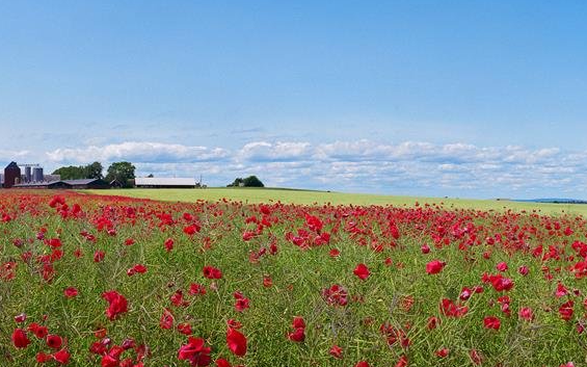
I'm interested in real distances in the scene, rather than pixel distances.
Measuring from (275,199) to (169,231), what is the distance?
20.8 metres

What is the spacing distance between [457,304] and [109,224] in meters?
3.63

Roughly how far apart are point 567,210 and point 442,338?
61.3ft

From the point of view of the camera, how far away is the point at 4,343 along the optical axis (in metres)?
3.00

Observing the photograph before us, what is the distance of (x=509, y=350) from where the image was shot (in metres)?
2.74

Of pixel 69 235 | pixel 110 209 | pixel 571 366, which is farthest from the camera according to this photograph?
pixel 110 209

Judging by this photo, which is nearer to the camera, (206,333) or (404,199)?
(206,333)

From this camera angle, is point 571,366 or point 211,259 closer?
point 571,366

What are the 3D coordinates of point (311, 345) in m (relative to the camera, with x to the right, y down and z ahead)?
(0.08, 0.79, 3.02)

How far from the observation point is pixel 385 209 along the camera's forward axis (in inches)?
540

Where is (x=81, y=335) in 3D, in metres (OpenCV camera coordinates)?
(-1.12, 0.80, 3.19)

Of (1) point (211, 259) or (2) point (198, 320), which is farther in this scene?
(1) point (211, 259)

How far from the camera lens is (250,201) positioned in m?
25.2

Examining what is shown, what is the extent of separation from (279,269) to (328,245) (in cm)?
140

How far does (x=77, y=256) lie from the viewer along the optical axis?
5239 mm

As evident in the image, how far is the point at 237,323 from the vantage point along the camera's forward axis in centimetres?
282

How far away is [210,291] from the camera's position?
412cm

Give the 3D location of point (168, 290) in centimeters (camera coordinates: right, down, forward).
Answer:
(-72, 62, 354)

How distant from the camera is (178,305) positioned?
308 centimetres

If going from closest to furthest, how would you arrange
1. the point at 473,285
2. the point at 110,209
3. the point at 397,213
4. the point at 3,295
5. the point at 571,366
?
the point at 571,366, the point at 3,295, the point at 473,285, the point at 110,209, the point at 397,213

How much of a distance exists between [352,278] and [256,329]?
39.2 inches

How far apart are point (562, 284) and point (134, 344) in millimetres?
2842

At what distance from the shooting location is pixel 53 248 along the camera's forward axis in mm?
4511
